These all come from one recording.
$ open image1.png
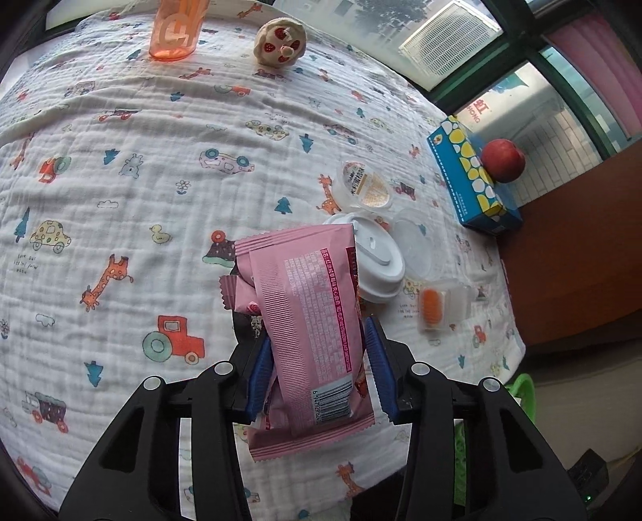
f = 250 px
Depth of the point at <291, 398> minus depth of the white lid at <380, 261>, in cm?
-11.0
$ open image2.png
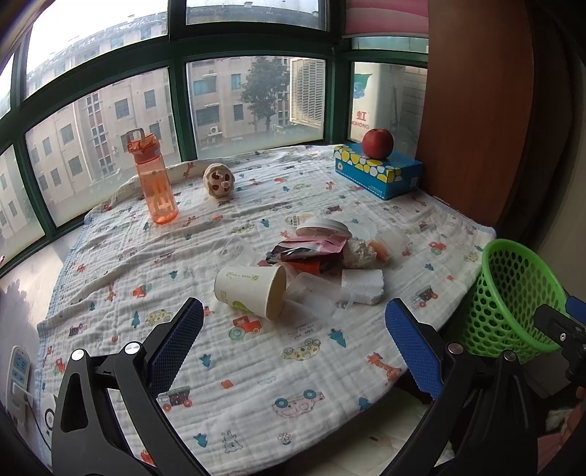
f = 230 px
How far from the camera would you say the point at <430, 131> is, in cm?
48.0
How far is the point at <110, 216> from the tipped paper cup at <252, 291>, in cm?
57.3
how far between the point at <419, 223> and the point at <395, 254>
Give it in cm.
14.2
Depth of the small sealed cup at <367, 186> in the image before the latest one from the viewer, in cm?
24.3
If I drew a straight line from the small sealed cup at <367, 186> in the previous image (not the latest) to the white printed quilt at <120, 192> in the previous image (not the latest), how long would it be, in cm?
23.2
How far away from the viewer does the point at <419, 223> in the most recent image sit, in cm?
46.0
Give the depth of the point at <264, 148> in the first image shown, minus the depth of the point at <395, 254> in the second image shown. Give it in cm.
-15.3
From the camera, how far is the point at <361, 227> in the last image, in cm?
45.2
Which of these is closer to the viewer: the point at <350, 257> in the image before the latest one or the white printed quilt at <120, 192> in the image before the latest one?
point at <350, 257> in the image before the latest one
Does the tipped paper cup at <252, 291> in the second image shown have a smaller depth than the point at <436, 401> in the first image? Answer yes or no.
No.
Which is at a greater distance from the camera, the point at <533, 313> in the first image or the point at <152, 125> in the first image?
point at <533, 313> in the first image
